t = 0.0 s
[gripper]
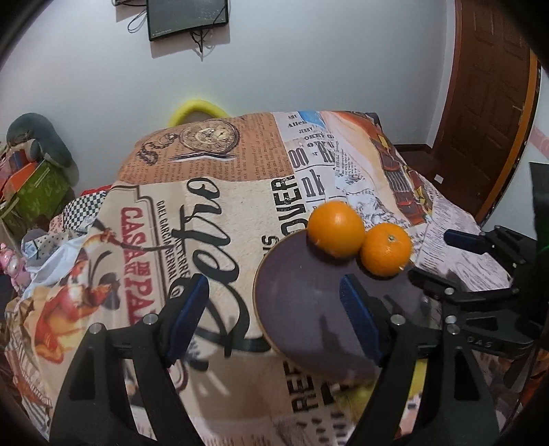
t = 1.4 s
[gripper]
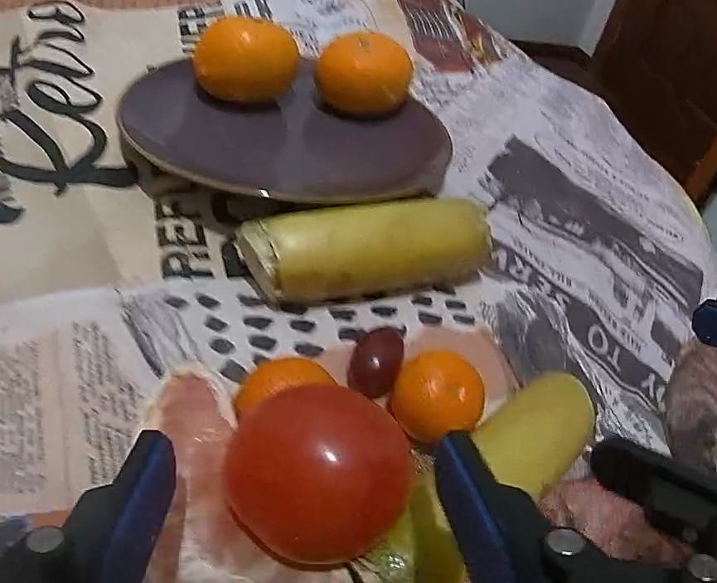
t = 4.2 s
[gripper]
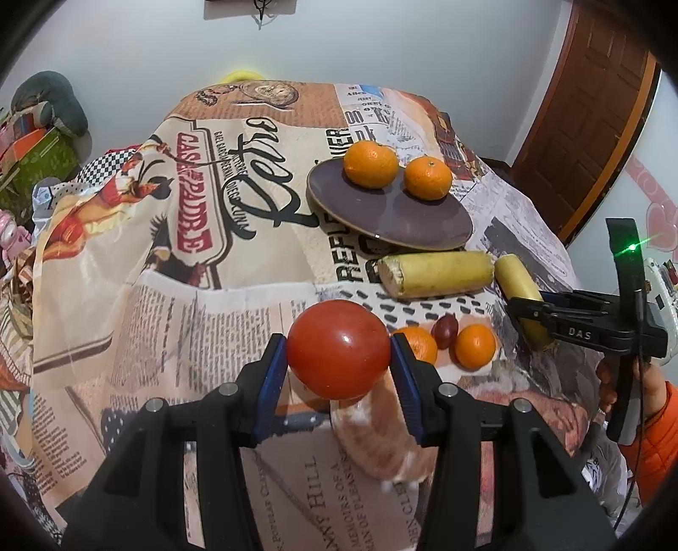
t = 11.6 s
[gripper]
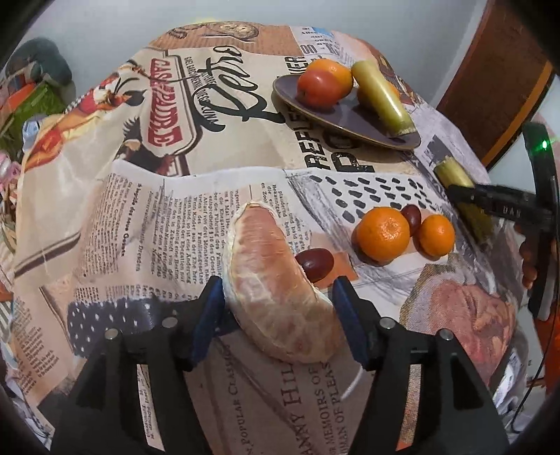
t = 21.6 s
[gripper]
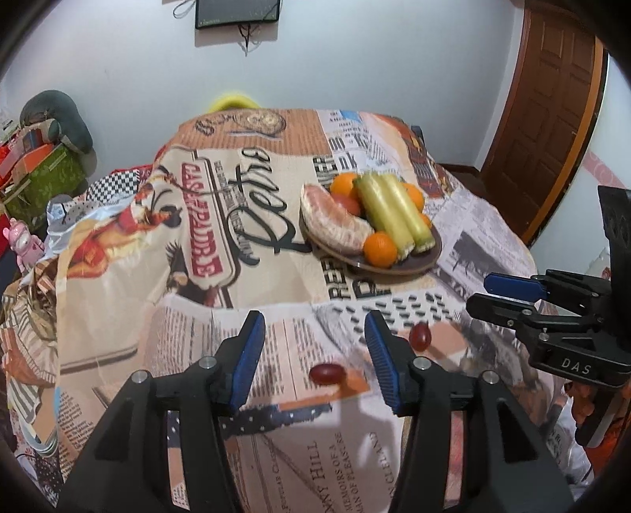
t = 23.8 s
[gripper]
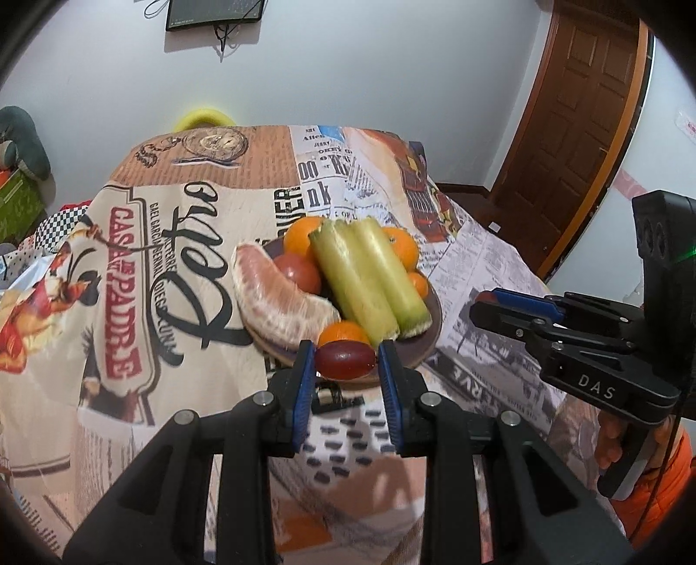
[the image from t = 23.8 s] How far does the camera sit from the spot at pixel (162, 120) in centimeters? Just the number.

80.0

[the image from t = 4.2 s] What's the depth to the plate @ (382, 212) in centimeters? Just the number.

27.4

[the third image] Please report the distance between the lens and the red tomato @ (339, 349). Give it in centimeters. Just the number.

10.1

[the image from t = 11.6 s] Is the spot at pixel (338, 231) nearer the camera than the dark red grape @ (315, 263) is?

no

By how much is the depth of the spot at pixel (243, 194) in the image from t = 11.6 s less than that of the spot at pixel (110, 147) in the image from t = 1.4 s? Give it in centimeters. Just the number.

9.9

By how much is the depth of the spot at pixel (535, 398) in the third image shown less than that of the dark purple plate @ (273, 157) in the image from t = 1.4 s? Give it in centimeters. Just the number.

10.8

